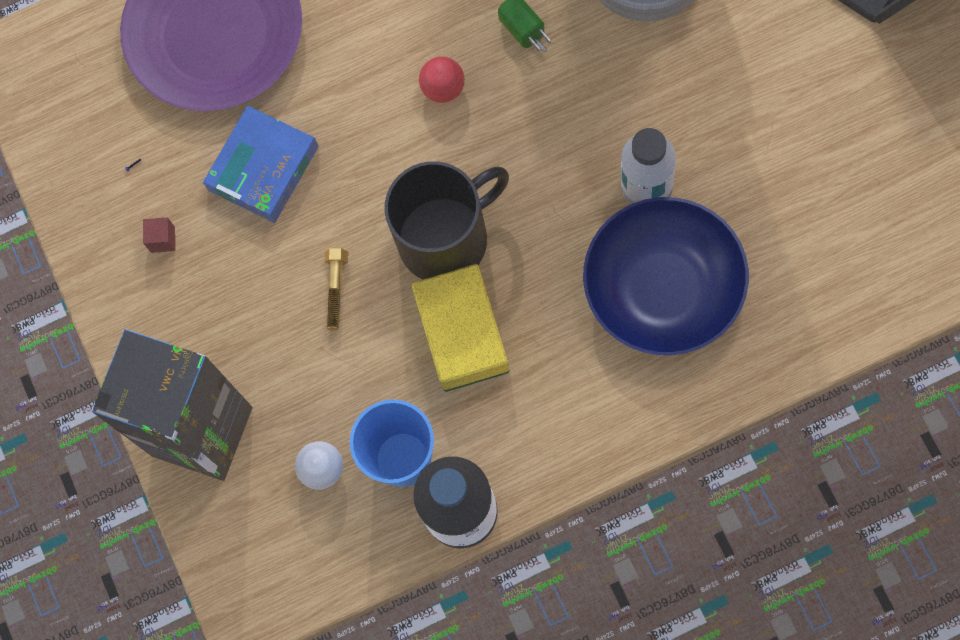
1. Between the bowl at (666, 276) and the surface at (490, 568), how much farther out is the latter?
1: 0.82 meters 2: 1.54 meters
1: 0.82 meters
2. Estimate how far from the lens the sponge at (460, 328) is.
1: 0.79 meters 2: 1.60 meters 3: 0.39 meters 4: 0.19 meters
2: 1.60 meters
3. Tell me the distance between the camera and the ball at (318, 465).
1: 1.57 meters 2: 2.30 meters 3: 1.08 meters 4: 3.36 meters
1: 1.57 meters
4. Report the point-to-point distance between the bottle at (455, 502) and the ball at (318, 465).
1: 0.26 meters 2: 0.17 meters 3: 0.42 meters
2: 0.17 meters
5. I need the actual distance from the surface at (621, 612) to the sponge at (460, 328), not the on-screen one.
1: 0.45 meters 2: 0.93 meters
2: 0.93 meters
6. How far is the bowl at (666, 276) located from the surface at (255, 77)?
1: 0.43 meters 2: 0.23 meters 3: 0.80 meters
1: 0.43 meters
